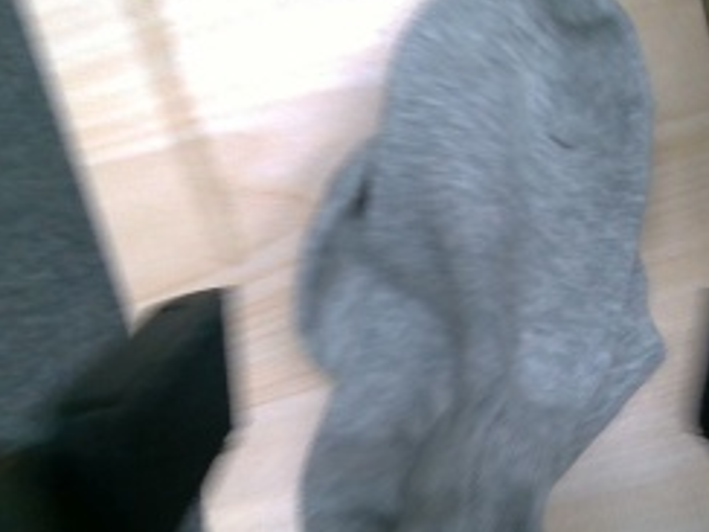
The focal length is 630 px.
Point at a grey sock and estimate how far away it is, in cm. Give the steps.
Position in the image: (480, 338)
Edges: (300, 320), (646, 315)
Span in pixels = sqrt((646 - 300)**2 + (320 - 315)**2) = 346 px
Actual span ~ 9.3 cm
Depth = focal length * actual span / span in pixels = 630 * 9.3 / 346 = 16.9 cm
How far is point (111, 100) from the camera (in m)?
0.170
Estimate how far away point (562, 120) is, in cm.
15.5
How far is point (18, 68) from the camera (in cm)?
79.4
